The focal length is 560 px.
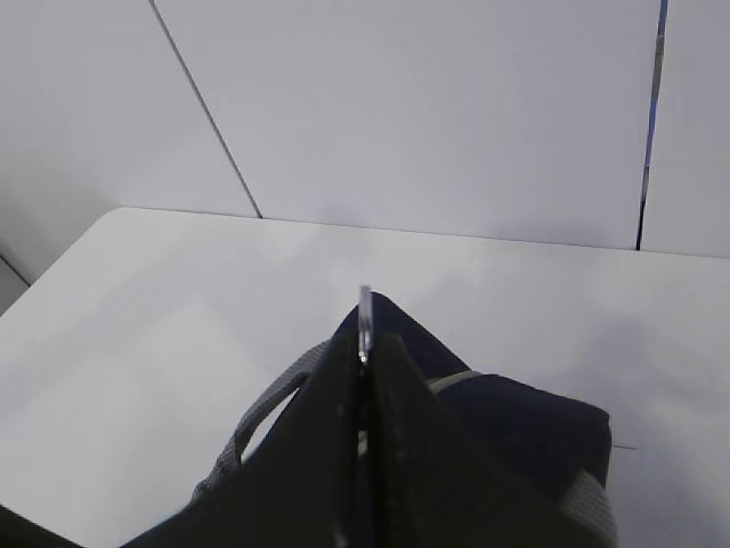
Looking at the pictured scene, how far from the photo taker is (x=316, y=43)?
1.603ft

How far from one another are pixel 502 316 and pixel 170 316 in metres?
0.359

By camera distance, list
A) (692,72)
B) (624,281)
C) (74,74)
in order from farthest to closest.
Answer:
(74,74), (624,281), (692,72)

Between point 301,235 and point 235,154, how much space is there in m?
0.120

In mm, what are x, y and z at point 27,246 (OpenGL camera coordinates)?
(-666, 14, -1107)

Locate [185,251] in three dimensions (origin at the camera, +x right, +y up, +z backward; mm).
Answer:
(-228, 2, -703)

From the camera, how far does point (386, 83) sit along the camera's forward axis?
49.0 centimetres

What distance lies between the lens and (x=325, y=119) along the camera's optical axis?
54.8 centimetres

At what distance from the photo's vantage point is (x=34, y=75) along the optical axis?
2.253 feet

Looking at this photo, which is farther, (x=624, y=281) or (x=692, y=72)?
(x=624, y=281)

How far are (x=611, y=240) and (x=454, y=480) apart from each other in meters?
0.497

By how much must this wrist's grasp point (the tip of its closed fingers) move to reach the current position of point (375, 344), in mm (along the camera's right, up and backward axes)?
(3, 8, 12)

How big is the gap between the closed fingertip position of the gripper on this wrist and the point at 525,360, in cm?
36.7

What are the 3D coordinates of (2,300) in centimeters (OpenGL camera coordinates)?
(-82.5, -10.8, -127.7)

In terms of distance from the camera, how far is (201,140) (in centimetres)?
65.0

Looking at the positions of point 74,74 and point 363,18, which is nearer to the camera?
point 363,18

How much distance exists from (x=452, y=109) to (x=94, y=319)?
18.49 inches

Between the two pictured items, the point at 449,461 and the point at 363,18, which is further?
the point at 363,18

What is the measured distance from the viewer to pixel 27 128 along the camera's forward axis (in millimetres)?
782

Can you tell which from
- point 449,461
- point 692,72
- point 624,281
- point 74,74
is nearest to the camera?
point 449,461

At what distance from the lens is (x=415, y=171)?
1.805 feet

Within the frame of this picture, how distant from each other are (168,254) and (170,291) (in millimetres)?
76

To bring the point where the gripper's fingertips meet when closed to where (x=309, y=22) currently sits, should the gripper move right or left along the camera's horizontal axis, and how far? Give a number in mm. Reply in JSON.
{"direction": "left", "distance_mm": 48}

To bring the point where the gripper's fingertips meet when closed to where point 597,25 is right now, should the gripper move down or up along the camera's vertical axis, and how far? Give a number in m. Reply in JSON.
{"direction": "up", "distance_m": 0.180}

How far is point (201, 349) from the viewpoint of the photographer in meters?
0.570

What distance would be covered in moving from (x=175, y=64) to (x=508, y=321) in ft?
1.367

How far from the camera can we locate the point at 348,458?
2.97 inches
